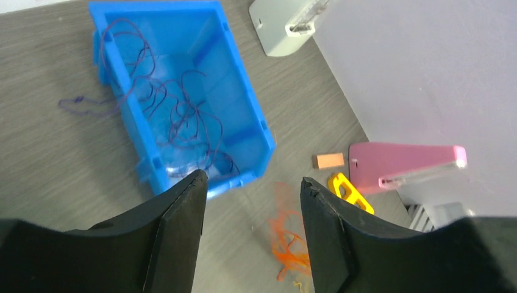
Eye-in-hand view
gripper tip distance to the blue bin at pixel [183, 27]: 278 mm
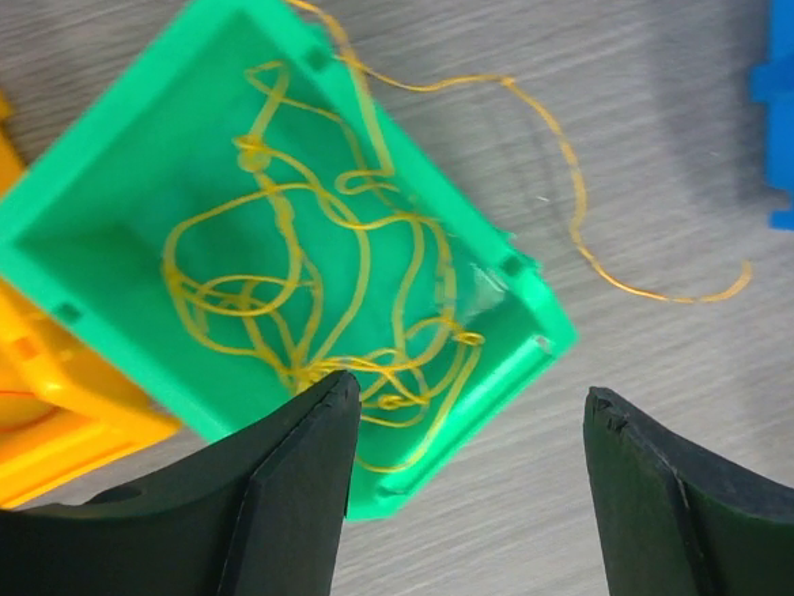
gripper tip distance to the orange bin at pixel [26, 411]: 226 mm
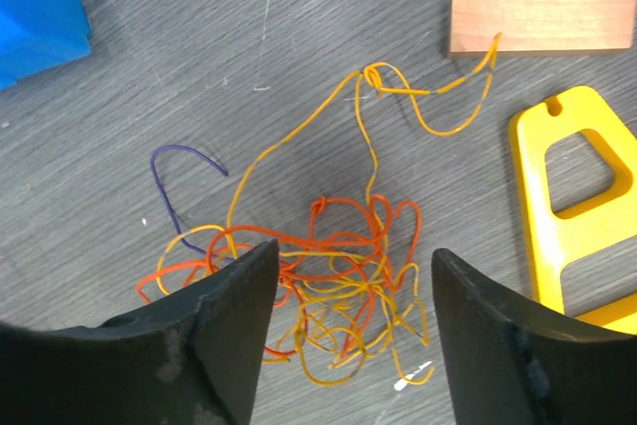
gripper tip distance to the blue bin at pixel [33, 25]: 150 mm
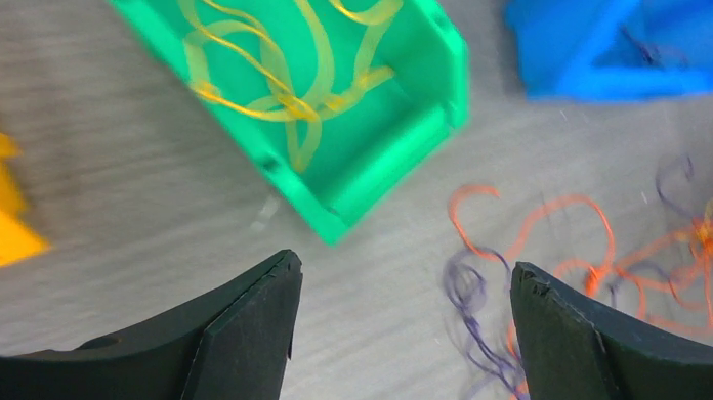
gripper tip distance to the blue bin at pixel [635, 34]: 333 mm
